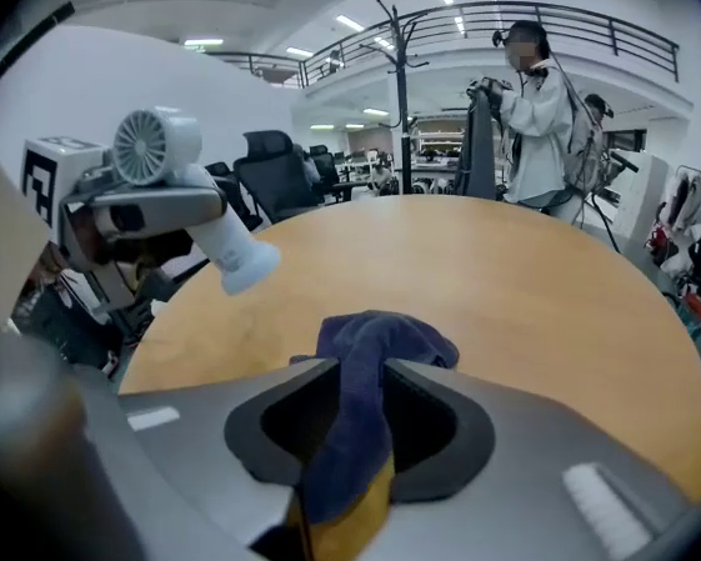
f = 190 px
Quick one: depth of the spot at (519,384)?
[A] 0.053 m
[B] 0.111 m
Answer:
B
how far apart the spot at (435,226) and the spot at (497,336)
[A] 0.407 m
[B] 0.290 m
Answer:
B
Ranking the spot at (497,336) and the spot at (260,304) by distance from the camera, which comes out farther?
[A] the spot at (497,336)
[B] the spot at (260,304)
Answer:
B
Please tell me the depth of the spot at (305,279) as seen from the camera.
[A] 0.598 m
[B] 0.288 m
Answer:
B
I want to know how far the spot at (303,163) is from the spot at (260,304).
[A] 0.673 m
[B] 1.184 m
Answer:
B
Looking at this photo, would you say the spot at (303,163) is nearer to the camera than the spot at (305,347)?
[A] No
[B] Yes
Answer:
A
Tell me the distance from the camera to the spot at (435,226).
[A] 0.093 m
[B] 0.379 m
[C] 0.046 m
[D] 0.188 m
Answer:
B
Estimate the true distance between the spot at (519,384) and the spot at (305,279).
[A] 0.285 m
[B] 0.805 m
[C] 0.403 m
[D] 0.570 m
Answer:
A
